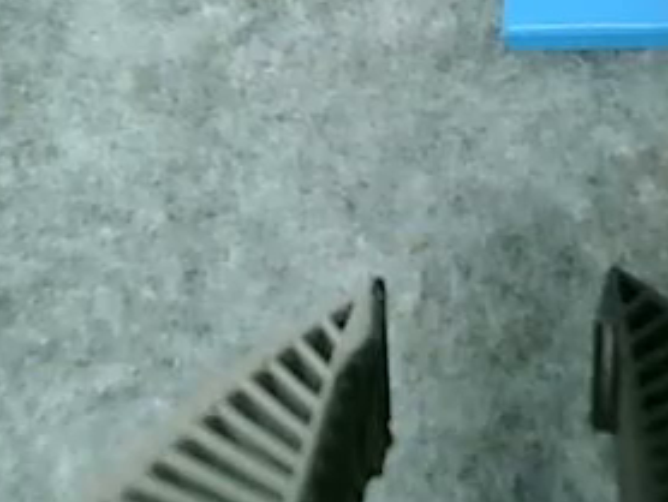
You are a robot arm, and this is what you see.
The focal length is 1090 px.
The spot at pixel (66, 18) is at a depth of 18 cm.
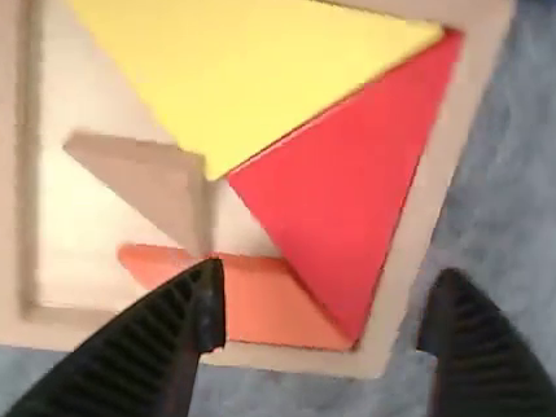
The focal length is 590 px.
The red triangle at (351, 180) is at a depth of 16 cm.
